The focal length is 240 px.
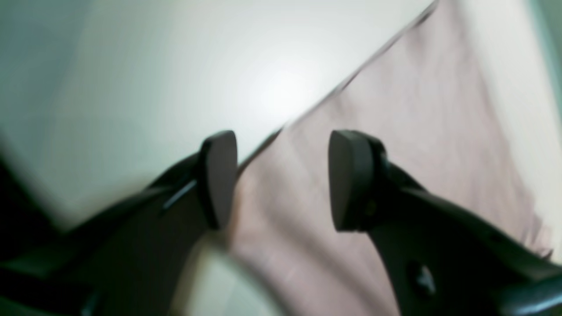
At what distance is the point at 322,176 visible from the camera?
0.690 ft

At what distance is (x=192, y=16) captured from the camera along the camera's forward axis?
0.566ft

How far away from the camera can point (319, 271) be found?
202 millimetres

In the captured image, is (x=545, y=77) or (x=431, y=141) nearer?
(x=431, y=141)

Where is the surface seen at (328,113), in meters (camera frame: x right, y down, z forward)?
(0.039, -0.042, 0.215)

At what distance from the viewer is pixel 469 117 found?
304 mm

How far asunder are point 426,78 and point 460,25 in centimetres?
11.1

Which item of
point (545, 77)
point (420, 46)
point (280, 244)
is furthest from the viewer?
point (545, 77)

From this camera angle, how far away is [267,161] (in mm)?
189

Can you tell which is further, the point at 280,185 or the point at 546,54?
the point at 546,54

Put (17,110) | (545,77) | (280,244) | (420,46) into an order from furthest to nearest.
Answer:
(545,77), (420,46), (280,244), (17,110)

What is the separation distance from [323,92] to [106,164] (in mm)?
172

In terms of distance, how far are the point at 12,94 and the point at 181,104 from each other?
88mm

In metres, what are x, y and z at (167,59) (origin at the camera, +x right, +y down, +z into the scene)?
(-0.082, -0.069, 0.164)

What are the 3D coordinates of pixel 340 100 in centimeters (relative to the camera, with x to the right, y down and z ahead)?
(5.1, -5.6, 22.2)

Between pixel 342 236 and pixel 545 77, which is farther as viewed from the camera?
pixel 545 77

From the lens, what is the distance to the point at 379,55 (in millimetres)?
245

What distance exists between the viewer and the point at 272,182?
0.625ft

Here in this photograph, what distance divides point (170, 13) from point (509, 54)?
46.6cm

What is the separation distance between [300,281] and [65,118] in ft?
0.643

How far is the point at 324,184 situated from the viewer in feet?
0.691

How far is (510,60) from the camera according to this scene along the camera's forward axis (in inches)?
14.11

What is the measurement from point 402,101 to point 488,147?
0.170m
